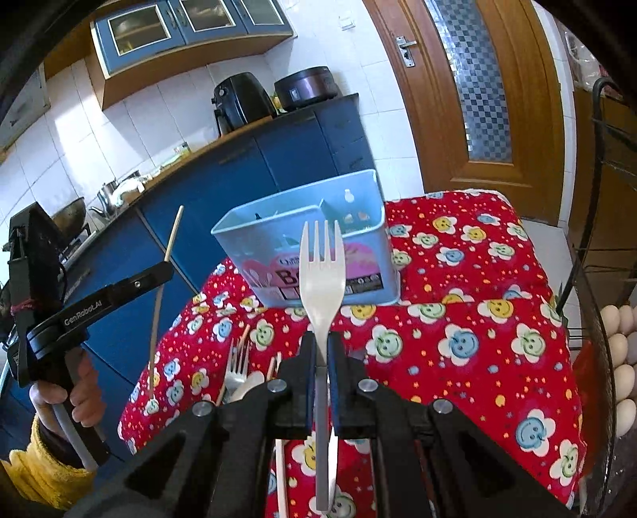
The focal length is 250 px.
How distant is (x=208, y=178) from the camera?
0.654 meters

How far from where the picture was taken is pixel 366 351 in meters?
0.232

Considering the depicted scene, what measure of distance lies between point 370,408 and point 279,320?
23.4 cm

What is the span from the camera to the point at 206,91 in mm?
936

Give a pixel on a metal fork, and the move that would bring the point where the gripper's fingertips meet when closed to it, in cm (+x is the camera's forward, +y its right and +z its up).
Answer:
(236, 367), offset (13.6, -10.0, -7.1)

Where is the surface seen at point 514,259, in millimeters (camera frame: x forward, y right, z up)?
(234, 244, 22)

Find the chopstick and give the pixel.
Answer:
(174,233)

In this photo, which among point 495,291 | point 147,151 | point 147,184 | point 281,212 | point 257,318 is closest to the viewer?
point 495,291

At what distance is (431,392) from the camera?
0.173m

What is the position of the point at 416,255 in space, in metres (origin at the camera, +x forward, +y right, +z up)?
(0.317, 0.134, 0.030)

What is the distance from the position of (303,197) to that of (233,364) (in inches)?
8.38

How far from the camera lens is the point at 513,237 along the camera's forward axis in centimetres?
25.6

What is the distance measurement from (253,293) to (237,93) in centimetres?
93.3

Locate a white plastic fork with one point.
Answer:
(321, 271)

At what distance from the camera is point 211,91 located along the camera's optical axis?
95.8cm

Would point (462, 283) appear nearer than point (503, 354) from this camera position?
No

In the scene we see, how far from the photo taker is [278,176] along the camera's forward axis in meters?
0.862

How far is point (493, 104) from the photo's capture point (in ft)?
2.328

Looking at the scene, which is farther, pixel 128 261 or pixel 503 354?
pixel 128 261

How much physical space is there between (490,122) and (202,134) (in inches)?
57.43
